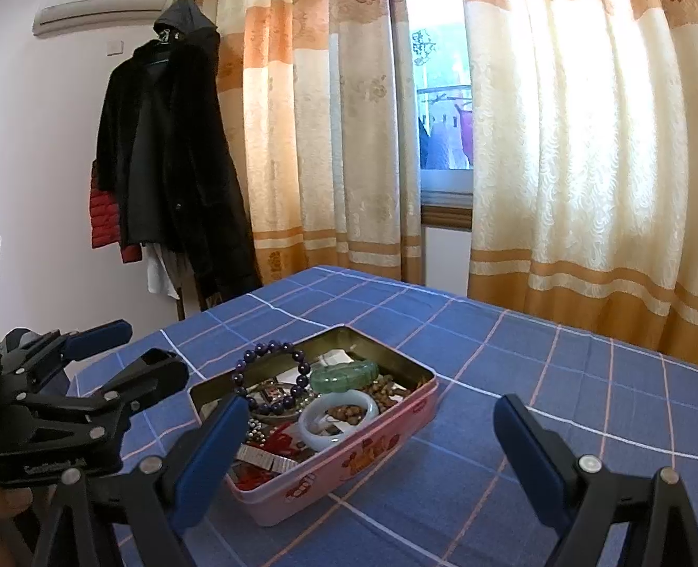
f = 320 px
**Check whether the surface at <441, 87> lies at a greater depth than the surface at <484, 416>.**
Yes

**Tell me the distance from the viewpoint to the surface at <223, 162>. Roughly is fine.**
997 mm

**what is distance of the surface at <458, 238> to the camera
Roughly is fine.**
905 mm

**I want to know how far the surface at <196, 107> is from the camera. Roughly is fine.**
877 mm

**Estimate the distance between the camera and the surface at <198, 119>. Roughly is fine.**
893 mm

